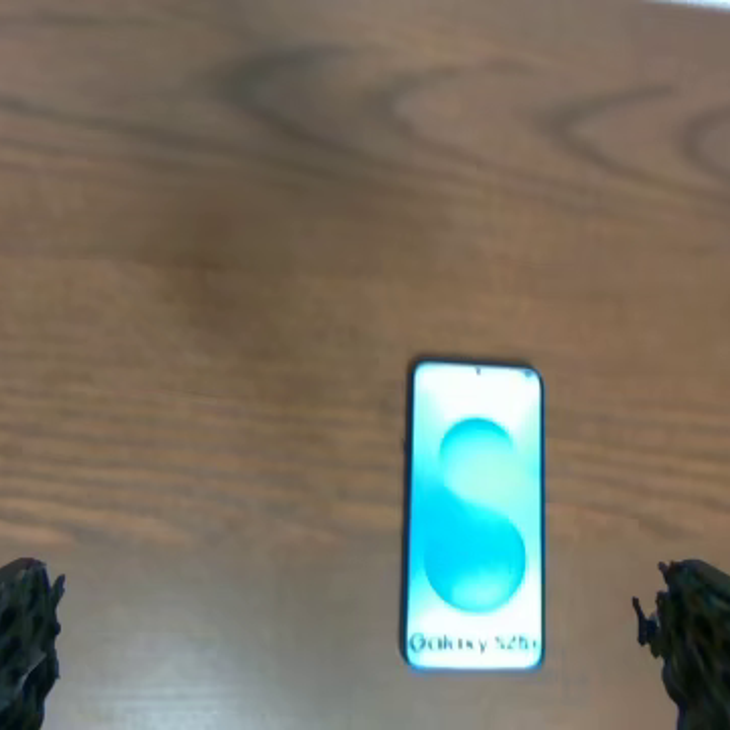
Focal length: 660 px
**Question:** What gripper opening do I need for the phone, in centimetres?
**Answer:** 7 cm.

**Question:** How much distance separates the camera from the phone, in centimetres?
**Answer:** 36 cm.

**Question:** What's the overall length of the phone, in centimetres?
**Answer:** 16 cm.

